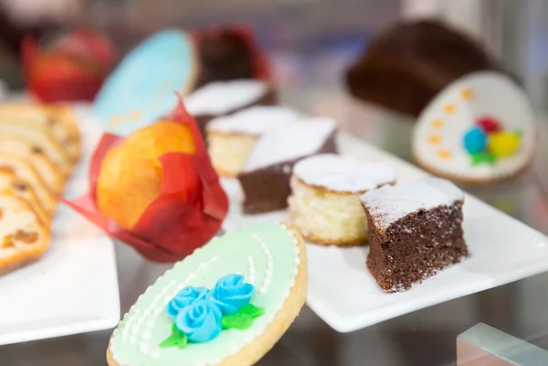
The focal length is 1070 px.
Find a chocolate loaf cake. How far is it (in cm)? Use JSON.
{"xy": [416, 64], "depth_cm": 82.9}
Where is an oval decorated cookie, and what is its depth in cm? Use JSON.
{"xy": [477, 130], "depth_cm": 71.7}
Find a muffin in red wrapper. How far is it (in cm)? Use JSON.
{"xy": [173, 204], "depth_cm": 60.7}
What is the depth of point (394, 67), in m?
0.851
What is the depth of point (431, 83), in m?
0.800
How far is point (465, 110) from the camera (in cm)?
74.7
